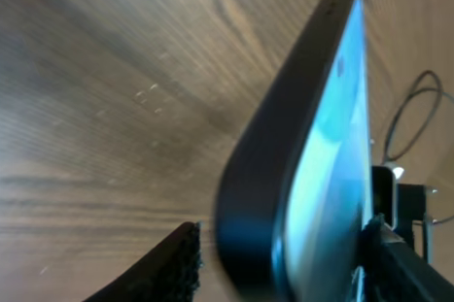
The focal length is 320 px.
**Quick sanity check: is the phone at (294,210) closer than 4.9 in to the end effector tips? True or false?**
true

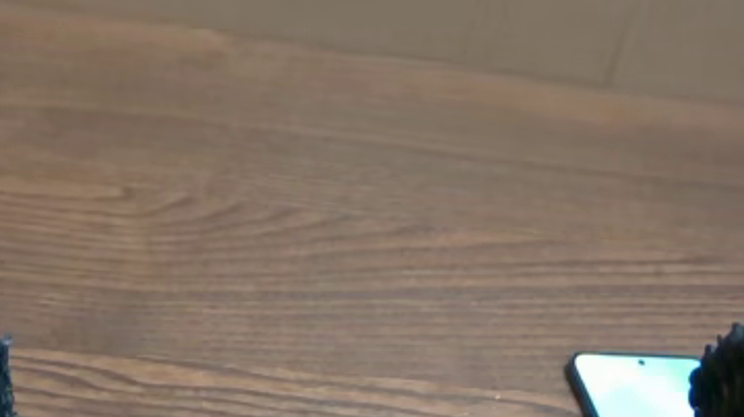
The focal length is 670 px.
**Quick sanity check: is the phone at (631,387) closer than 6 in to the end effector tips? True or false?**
false

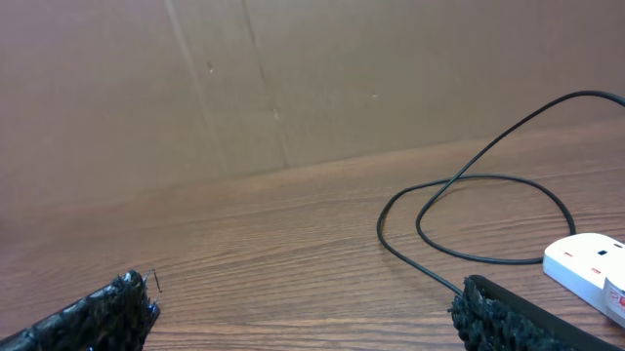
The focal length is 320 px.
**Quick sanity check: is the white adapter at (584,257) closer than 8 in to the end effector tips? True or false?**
false

